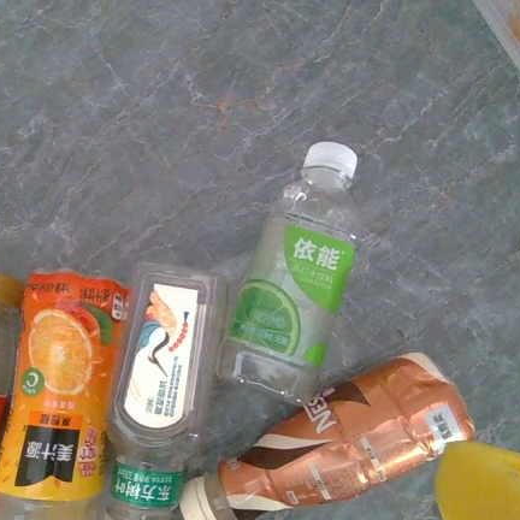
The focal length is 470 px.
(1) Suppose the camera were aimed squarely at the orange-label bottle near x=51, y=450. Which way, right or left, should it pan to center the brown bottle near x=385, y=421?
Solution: Right.
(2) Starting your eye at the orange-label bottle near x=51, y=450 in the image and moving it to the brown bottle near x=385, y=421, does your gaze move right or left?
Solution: Right.
